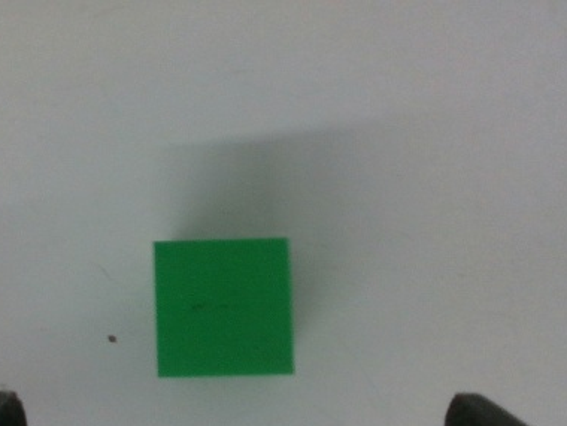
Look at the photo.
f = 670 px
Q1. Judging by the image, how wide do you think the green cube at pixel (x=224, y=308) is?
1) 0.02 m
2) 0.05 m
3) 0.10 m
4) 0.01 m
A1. 2)

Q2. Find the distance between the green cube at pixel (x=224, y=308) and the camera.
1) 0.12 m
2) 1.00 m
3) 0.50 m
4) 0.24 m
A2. 4)

